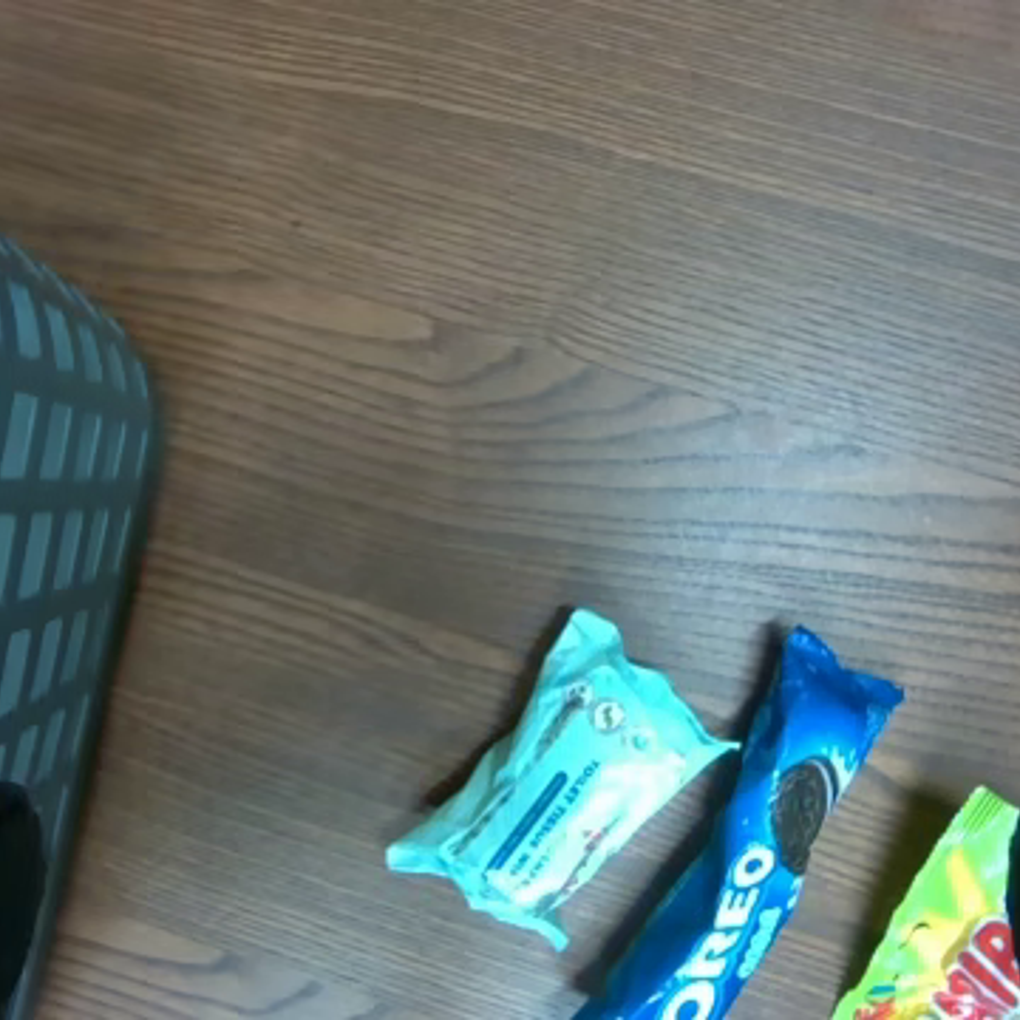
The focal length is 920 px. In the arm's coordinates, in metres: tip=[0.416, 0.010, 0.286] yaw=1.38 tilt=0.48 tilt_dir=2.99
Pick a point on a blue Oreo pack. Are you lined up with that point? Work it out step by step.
Blue Oreo pack: at (689, 964)
Where the gripper would land: (524, 609)
Offset right in the picture: about 0.064 m
Offset up in the picture: about -0.129 m
Picture right, in the arm's axes = (cos(yaw), sin(yaw)) = (cos(1.38), sin(1.38)) = (0.190, 0.982)
Picture up, in the arm's axes = (-sin(yaw), cos(yaw)) = (-0.982, 0.190)
Move = offset right * picture right + offset up * picture up = 0.064 * (0.190, 0.982) + (-0.129) * (-0.982, 0.190) = (0.139, 0.038) m
Goal = tip + move = (0.416, 0.010) + (0.139, 0.038) = (0.555, 0.048) m
Length of the move = sqrt(0.139^2 + 0.038^2) = 0.144 m
Lined up (within 0.02 m)? 0.144 >= 0.02, so no
